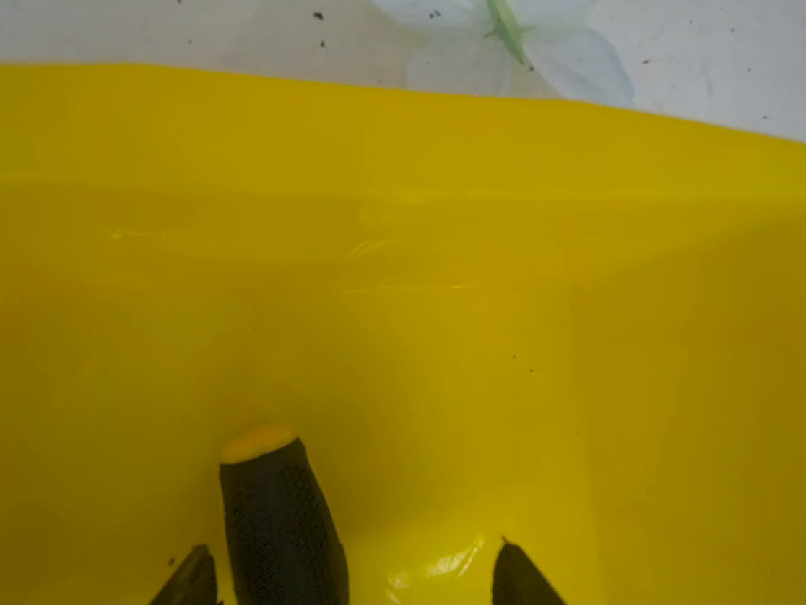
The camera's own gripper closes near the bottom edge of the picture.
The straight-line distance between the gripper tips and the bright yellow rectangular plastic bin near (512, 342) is 8.0 centimeters.
